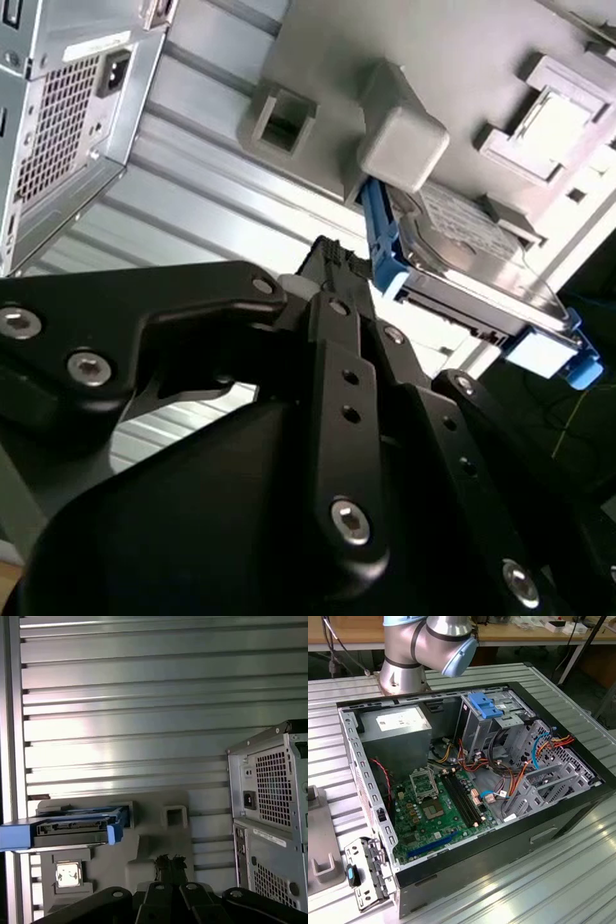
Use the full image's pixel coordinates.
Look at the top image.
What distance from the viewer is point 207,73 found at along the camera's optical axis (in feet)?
1.060

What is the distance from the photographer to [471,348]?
0.436 m

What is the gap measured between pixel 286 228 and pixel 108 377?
1.044 feet

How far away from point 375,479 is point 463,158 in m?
0.308

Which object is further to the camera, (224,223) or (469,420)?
(224,223)

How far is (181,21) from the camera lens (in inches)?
12.07

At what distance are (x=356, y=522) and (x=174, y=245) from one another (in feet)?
1.161

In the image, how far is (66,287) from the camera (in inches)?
3.24

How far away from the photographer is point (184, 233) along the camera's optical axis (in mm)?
387

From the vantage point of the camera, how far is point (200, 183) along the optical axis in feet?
1.195

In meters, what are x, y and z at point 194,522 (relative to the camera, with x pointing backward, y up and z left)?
(-0.062, -0.027, 0.014)

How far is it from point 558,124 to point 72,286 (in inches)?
12.61

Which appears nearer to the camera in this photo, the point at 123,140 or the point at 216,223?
the point at 123,140

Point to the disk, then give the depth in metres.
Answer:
(470, 269), 0.237 metres

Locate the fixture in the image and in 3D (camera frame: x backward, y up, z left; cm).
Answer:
[407,134], at (-19.8, 6.8, -3.9)

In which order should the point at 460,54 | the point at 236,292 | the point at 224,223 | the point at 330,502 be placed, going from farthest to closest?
the point at 224,223 > the point at 460,54 > the point at 236,292 > the point at 330,502

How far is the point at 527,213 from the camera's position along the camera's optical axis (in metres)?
0.359

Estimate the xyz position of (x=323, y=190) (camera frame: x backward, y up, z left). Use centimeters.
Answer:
(-36.4, 8.4, -1.1)

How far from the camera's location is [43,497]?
63 millimetres
